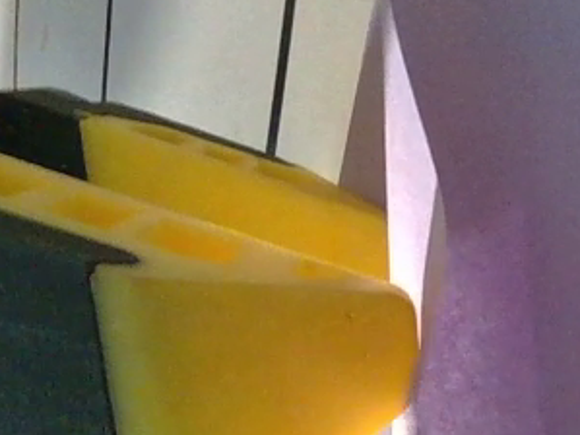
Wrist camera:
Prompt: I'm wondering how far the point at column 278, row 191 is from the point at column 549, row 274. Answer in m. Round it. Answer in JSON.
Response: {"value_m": 0.05}

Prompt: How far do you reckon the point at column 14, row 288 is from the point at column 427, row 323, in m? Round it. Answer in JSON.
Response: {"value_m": 0.07}

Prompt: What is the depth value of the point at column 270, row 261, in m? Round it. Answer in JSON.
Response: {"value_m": 0.09}

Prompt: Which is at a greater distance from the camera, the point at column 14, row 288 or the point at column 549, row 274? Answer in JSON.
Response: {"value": "point at column 549, row 274"}

